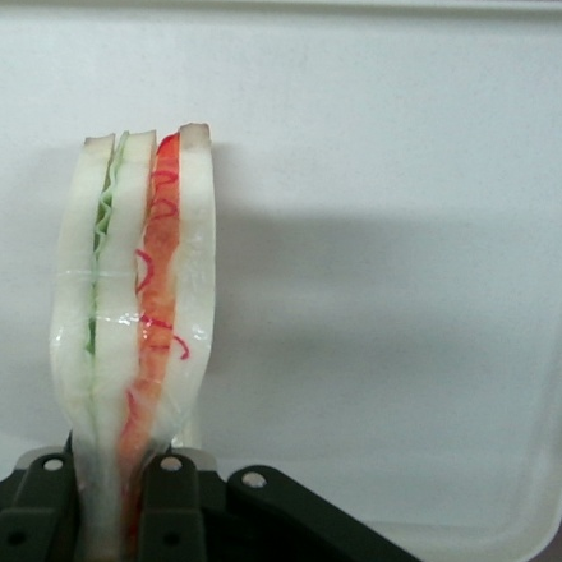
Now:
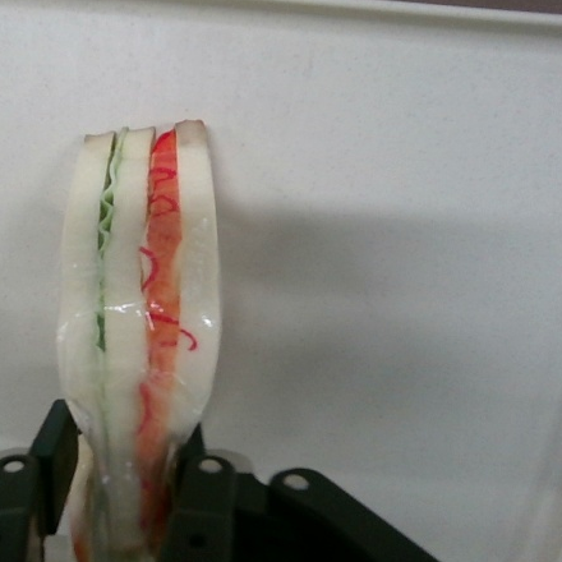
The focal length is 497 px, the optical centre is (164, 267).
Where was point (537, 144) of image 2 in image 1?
[514, 117]
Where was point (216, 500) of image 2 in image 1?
on the gripper
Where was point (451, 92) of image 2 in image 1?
[433, 74]
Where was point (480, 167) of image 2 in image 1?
[464, 141]
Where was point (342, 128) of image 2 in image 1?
[337, 112]
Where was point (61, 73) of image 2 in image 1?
[82, 77]
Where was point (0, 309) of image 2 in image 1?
[34, 295]
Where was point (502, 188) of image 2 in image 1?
[485, 159]
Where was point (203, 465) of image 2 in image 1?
on the gripper
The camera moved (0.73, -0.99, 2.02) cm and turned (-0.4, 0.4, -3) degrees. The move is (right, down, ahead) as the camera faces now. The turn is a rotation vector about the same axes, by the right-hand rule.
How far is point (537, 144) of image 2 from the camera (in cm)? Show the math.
Same point in image 1: (514, 117)
Lens distortion: small
Corrected for the turn = (514, 117) rotated by (0.4, -0.4, 3) degrees = (517, 132)
Parallax in x = 517 - 537 = -20 px
Pixels from centre = 517 - 164 = 353 px
Depth = (focal length × move right - pixels from centre × move ahead) / parallax = (497 × 0.73 - 353 × 2.02) / (-20) = (362.81 - 713.06) / (-20) = -350.25 / (-20) = 17.5 cm
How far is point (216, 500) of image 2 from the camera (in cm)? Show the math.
Same point in image 1: it moves with the camera, so can't triangulate
Estimated depth ≈ 10.2 cm
